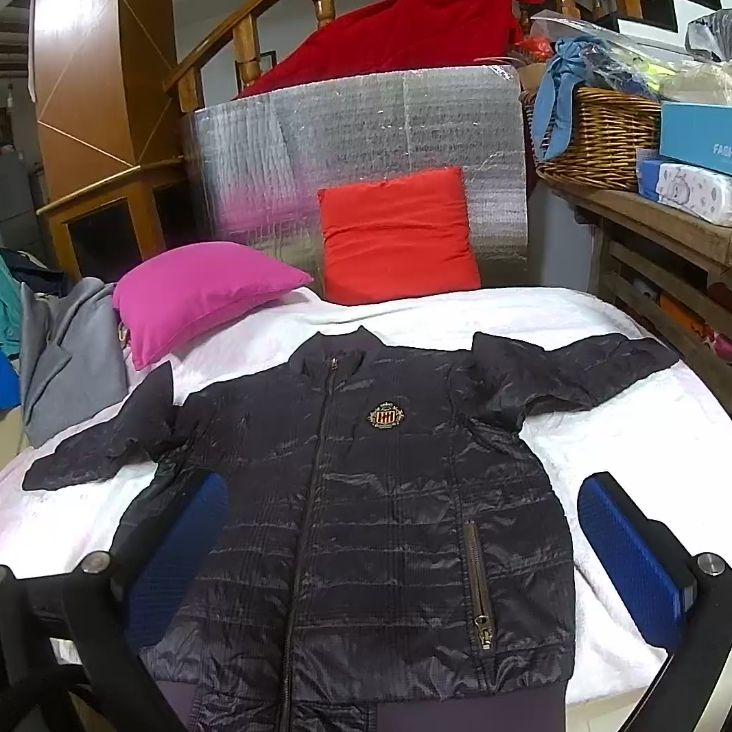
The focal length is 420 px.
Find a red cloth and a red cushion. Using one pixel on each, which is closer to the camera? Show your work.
Red cloth: pixel (454, 21), depth: about 92.7 cm
Red cushion: pixel (393, 238), depth: about 108.1 cm
Compare the depths: 92.7 < 108.1
Closer to the camera: red cloth
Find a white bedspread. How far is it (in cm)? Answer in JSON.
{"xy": [664, 436], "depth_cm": 48.1}
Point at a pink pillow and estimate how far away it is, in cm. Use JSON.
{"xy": [187, 291], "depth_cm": 74.7}
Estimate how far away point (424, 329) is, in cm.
82.9
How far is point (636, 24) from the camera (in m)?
0.89
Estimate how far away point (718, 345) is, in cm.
77.3
